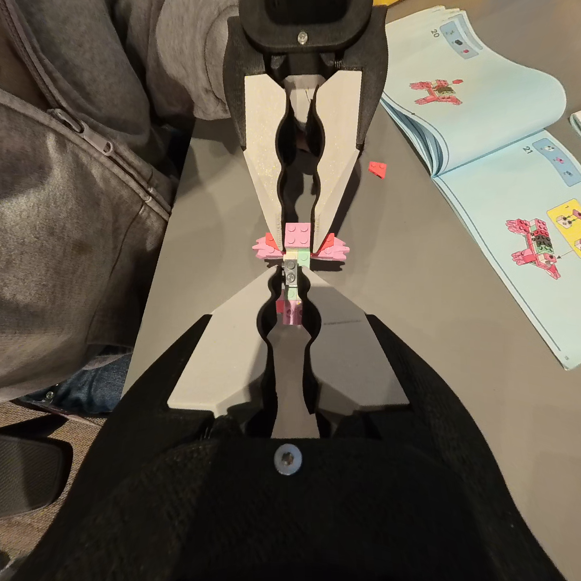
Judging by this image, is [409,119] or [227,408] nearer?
[227,408]

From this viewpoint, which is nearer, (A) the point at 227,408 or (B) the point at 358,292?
(A) the point at 227,408

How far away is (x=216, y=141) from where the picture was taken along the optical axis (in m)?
0.25

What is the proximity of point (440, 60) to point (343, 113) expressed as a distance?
235 millimetres

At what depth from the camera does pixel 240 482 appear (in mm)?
47

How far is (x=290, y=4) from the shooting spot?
0.13m

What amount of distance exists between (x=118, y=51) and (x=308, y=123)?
17.2 centimetres

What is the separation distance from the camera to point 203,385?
69mm

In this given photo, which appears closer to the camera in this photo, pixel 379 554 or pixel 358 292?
pixel 379 554

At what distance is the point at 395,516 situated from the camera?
4.3 centimetres

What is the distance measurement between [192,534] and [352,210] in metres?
0.24

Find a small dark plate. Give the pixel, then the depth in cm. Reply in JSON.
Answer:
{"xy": [290, 272], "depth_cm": 14.8}

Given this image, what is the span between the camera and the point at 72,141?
15.9cm

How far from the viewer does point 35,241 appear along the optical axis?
0.14 meters

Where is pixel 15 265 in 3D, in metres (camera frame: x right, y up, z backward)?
(-0.153, 0.014, -0.136)

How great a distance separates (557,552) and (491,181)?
29.1cm

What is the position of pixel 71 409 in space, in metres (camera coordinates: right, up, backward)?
(-0.297, -0.161, -0.331)

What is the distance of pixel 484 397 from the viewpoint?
0.19 m
